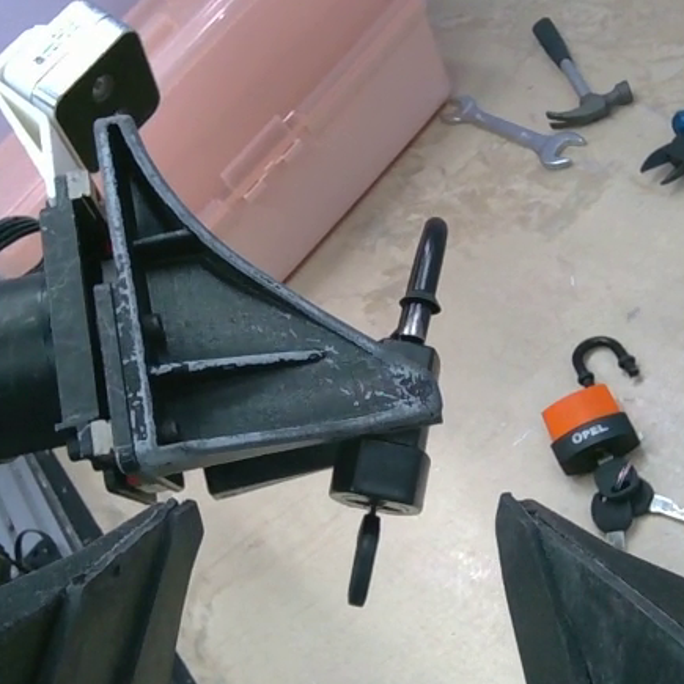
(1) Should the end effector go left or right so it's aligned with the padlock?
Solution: right
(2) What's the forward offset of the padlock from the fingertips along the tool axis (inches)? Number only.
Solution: 6.2
